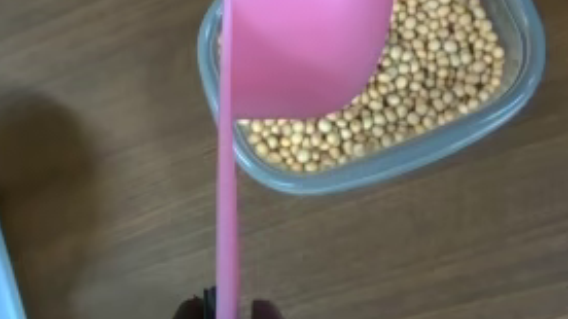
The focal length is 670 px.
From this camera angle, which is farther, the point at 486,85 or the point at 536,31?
the point at 486,85

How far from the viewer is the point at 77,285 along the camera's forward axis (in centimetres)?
40.8

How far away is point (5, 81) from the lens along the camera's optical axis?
1.392 feet

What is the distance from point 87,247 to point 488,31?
0.26 meters

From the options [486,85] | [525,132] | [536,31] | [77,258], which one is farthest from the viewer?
[77,258]

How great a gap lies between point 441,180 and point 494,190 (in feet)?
0.10

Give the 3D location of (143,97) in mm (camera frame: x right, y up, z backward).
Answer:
(-89, 39, -412)

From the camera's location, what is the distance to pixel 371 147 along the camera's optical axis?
0.34 metres

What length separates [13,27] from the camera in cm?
42.7

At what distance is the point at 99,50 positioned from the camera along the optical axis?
0.42m

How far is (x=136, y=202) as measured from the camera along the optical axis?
407 mm

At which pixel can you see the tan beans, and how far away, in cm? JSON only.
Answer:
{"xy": [414, 56], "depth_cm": 36.0}

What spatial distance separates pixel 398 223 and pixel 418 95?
78mm

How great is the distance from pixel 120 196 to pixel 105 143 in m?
0.04

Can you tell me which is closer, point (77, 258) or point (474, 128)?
point (474, 128)

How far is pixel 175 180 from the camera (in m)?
0.41

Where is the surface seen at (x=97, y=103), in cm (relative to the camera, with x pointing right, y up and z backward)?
(-11.9, 3.5, -41.5)

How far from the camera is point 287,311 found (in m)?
0.39
